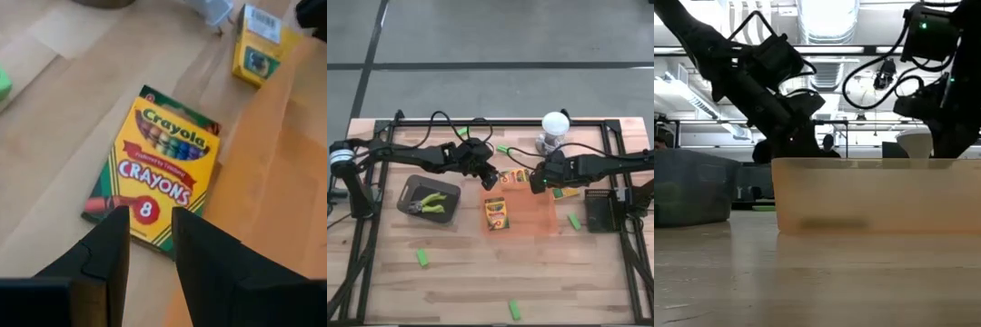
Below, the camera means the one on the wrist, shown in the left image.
Is point <240, 69> or point <133, 101> the nearer one?
A. point <133, 101>
B. point <240, 69>
-> A
Find the depth of the yellow-and-green cardboard crayon box near <156, 180>.
A. 12 inches
B. 7 inches
C. 3 inches
D. 5 inches
-> B
How do point <235, 133> and point <180, 250> compare, which is closer to the camera?
A. point <235, 133>
B. point <180, 250>
-> B
Find which of point <257, 89> and point <20, 202> lies farther from the camera.
A. point <257, 89>
B. point <20, 202>
-> A
How far does point <298, 146> lie from the point of view of this shot?
A. 21 inches
B. 11 inches
-> B
